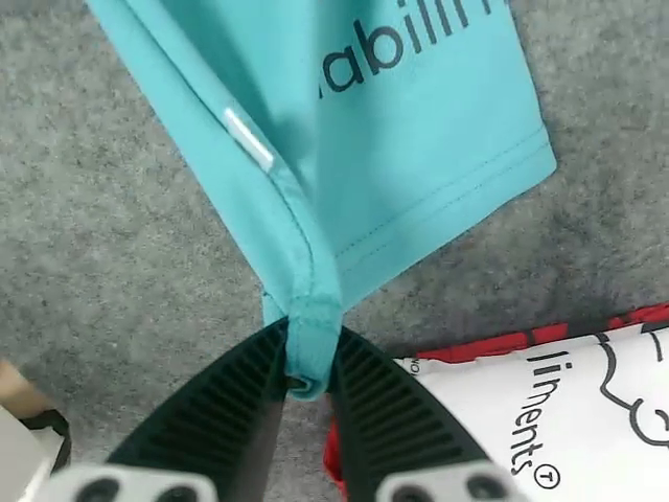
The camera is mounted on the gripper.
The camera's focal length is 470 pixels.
<question>For this image, determine the depth of the spot at (375, 228).
(A) 33.3 cm
(B) 17.7 cm</question>
<answer>(B)</answer>
<question>For this image, determine the depth of the spot at (467, 410).
(A) 41.1 cm
(B) 19.4 cm</question>
<answer>(B)</answer>
<question>For this image, determine the depth of the spot at (136, 372).
(A) 21.9 cm
(B) 10.9 cm</question>
<answer>(A)</answer>
